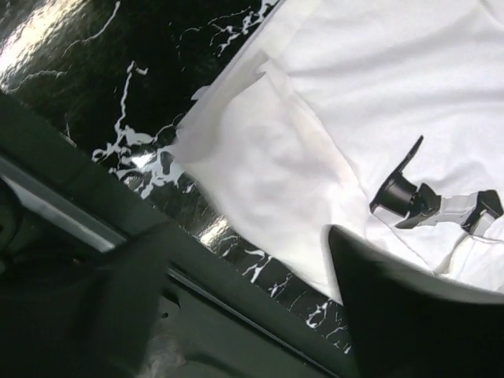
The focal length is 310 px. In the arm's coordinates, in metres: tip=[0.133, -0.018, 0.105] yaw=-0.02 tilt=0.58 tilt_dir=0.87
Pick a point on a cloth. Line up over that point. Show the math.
Cloth: at (291, 145)
Spot straight below the gripper: (203, 170)
Offset right in the image ≈ 0.069 m
Offset up in the image ≈ 0.013 m
Image right, in the arm's axes = (cos(yaw), sin(yaw)) = (cos(-0.02), sin(-0.02)) = (1.000, -0.020)
Image up, in the arm's axes = (-sin(yaw), cos(yaw)) = (0.020, 1.000)
Move = offset right · image right + offset up · image up = 0.069 · (1.000, -0.020) + 0.013 · (0.020, 1.000) = (0.069, 0.012) m
Target = tip + move = (0.133, -0.018) + (0.069, 0.012) = (0.202, -0.006) m
Length of the move = √(0.069² + 0.012²) = 0.070 m
Already lined up (within 0.02 m)? 0.070 ≥ 0.02, so no
